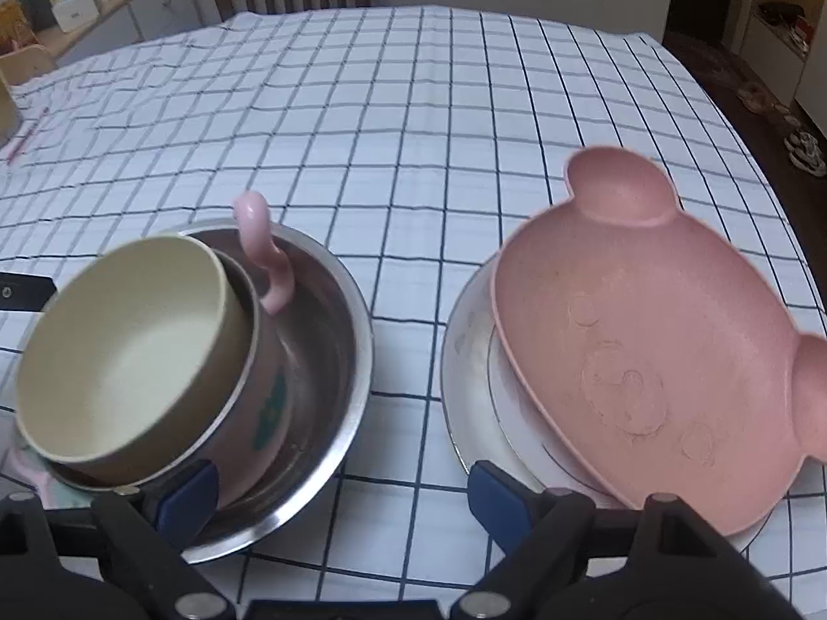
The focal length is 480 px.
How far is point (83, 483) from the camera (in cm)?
16.6
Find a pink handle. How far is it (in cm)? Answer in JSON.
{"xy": [249, 207], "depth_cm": 22.1}
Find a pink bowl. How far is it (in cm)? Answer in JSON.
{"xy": [651, 344], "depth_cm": 22.6}
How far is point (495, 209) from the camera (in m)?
0.319
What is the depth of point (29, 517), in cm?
7.2
